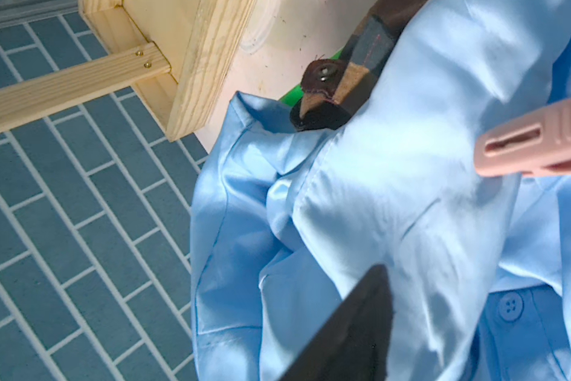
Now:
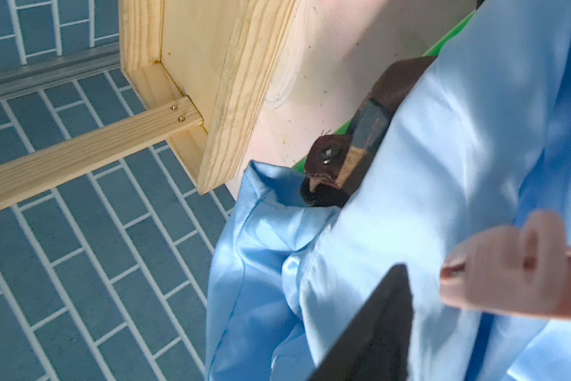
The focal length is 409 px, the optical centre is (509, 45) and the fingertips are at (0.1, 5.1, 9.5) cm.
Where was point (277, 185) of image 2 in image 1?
[263, 116]
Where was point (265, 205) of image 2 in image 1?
[252, 133]
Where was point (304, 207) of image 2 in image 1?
[294, 132]
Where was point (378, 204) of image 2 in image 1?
[393, 110]
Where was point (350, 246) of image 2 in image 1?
[363, 153]
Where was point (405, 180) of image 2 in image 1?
[423, 85]
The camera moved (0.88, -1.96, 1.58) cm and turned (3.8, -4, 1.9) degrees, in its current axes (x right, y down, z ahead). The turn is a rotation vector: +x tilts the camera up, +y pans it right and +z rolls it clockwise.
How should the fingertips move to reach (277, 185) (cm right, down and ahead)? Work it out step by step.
In image 1: (263, 116)
Lens distortion: small, but non-square pixels can throw off triangulation
Depth by eye ≈ 28.6 cm
Right of the camera ≈ -16.3 cm
Down from the camera ≈ 9.1 cm
From the fingertips = (right, down, depth) − fingertips = (-16.3, 9.1, 28.6) − (0.1, 5.1, 9.5) = (-16.4, 4.0, 19.1) cm
Would closing now pinch that exact spot? no
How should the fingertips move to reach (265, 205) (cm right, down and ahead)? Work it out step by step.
In image 1: (252, 133)
Lens distortion: small, but non-square pixels can throw off triangulation
Depth by eye ≈ 27.6 cm
Right of the camera ≈ -16.6 cm
Down from the camera ≈ 10.0 cm
From the fingertips = (right, down, depth) − fingertips = (-16.6, 10.0, 27.6) − (0.1, 5.1, 9.5) = (-16.7, 4.9, 18.1) cm
Would closing now pinch that exact spot? no
